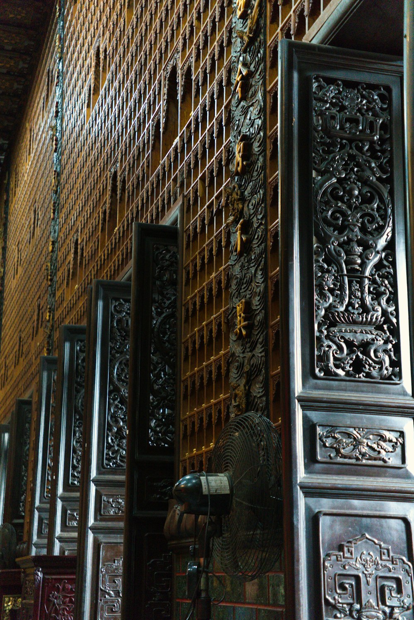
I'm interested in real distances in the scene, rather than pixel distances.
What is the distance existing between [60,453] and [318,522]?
6276 mm

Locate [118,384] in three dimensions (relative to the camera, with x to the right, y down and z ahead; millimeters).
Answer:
(-817, 687, 7934)

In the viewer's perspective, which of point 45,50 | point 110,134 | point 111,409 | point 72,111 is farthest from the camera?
point 45,50

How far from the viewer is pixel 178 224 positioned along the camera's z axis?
20.9 feet

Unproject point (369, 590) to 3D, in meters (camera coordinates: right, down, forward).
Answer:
(0.63, 1.08, 3.30)

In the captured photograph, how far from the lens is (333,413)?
11.6ft

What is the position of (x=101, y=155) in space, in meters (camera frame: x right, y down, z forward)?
(-1.19, -1.76, 9.72)

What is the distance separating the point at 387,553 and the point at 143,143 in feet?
17.1

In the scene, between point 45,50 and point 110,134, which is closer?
point 110,134

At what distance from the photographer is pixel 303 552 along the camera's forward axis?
3283mm

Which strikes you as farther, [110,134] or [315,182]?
[110,134]

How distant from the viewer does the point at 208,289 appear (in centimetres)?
547

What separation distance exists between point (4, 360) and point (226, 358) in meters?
15.3

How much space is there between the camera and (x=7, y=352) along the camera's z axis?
18984mm

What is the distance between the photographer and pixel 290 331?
140 inches

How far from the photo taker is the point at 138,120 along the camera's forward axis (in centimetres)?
802

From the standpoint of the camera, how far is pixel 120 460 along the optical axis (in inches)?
305

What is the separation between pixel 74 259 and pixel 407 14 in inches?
366

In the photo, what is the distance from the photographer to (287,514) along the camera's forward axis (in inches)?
131

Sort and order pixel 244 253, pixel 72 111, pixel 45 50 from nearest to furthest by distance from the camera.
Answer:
1. pixel 244 253
2. pixel 72 111
3. pixel 45 50

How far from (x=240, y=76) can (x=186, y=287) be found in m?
1.61

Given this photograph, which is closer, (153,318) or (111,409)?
(153,318)

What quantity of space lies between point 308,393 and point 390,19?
69.5 inches
